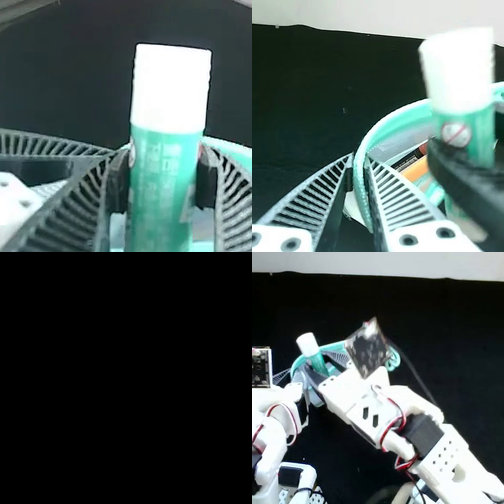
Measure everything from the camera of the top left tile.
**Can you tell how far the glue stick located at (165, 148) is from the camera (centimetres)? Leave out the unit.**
11.8

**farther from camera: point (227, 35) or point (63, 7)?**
point (63, 7)

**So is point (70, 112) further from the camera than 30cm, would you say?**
yep

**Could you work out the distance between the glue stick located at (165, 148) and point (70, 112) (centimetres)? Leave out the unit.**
42.6

